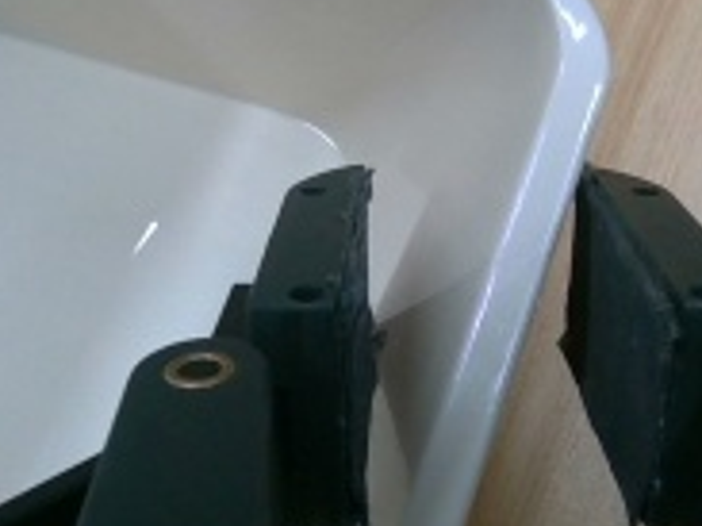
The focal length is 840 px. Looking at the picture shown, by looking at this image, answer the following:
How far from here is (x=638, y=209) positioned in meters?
0.094

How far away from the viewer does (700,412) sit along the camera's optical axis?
7.8 cm

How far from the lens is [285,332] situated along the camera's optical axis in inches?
3.10

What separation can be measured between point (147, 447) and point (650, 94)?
12.3 centimetres

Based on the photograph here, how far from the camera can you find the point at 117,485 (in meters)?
0.063

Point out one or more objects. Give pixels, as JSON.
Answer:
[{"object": "white box wall", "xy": [523, 186]}]

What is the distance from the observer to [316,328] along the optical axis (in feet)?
0.256

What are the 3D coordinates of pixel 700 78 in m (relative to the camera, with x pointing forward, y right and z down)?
(0.153, 0.066, -0.035)

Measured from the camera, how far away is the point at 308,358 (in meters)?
0.079

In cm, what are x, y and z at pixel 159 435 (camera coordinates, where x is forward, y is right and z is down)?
(6.8, -1.5, 1.4)

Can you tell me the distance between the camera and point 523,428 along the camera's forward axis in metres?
0.137

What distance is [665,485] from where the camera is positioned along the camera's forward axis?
0.268 ft
